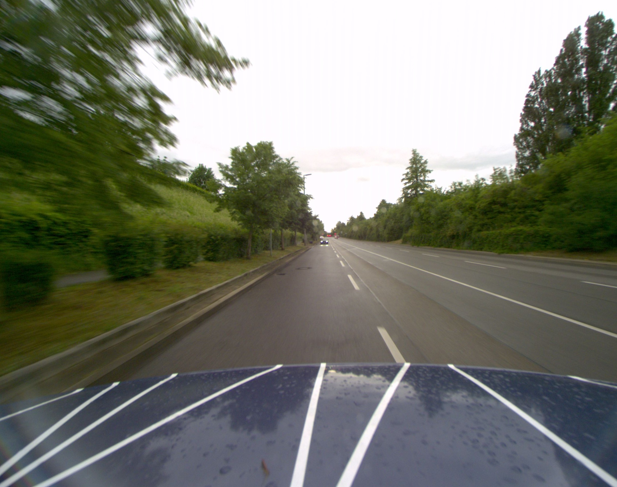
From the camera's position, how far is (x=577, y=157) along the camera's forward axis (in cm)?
1318

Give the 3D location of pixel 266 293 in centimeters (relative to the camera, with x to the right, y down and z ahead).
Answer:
(-127, 154, 785)

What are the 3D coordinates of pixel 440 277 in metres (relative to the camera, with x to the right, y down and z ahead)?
(5.12, 1.33, 9.30)

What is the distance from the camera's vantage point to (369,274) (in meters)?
10.9

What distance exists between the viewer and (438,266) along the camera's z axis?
12.7 meters

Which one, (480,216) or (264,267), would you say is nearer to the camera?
(264,267)

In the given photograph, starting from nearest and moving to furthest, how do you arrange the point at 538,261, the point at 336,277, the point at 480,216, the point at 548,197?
the point at 336,277 < the point at 538,261 < the point at 548,197 < the point at 480,216

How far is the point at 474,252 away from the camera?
58.4 ft

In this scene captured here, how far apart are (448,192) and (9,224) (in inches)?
1362

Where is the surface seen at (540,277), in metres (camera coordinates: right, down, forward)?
(8.43, 1.24, 8.49)

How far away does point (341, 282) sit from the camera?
9176 millimetres

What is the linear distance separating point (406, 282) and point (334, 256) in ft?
40.3

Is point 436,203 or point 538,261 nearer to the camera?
point 538,261

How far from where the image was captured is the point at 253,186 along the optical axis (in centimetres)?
1176

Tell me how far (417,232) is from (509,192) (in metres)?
14.8

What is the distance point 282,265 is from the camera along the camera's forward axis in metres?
14.1

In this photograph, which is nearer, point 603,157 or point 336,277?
point 336,277

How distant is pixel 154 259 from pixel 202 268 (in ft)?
9.52

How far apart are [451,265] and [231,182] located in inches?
475

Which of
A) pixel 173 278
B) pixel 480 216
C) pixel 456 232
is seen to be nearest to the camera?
pixel 173 278

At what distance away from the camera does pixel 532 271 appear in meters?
9.76

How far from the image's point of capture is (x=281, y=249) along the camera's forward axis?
917 inches

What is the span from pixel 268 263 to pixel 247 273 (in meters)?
3.48
